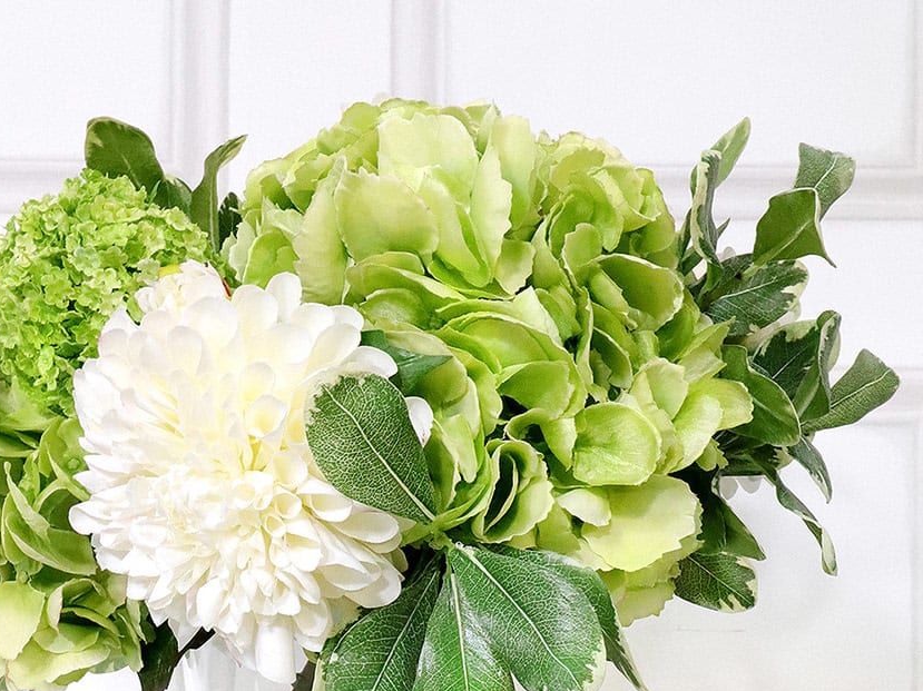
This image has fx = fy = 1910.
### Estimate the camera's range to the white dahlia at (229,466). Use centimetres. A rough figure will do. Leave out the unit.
67

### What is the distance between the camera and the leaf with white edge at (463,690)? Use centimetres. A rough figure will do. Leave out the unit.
68

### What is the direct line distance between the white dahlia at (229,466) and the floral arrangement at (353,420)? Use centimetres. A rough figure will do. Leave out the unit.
5

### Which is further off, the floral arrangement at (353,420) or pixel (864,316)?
pixel (864,316)

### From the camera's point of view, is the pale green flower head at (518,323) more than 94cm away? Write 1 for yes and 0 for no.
0

